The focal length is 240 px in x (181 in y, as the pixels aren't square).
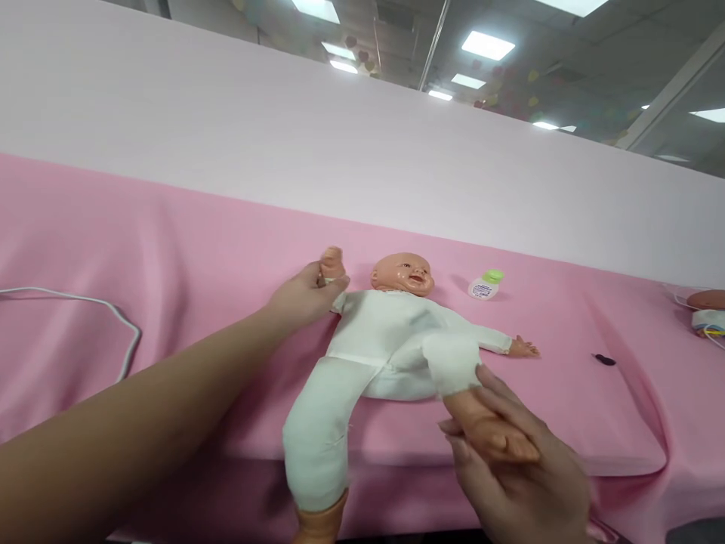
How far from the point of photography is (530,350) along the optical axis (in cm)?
38.7

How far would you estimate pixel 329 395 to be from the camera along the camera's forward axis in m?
0.246

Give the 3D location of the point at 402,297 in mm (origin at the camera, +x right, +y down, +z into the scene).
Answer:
(67, 57, 387)

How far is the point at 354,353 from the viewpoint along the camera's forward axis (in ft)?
0.975

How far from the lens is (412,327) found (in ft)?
1.076

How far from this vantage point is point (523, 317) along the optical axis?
0.505 meters

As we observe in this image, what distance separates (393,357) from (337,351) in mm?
71

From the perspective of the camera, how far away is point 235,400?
0.866 ft

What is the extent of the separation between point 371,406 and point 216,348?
0.191 m

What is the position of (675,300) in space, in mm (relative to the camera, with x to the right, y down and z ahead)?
(1223, 151, 795)

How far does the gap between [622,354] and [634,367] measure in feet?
0.114

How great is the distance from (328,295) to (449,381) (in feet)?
0.630

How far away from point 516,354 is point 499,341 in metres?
0.053

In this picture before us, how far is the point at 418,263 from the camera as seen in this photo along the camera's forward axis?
422 millimetres

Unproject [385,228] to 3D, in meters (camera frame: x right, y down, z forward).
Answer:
(0.069, -0.165, 0.694)

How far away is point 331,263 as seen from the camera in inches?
13.89

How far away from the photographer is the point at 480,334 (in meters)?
0.371
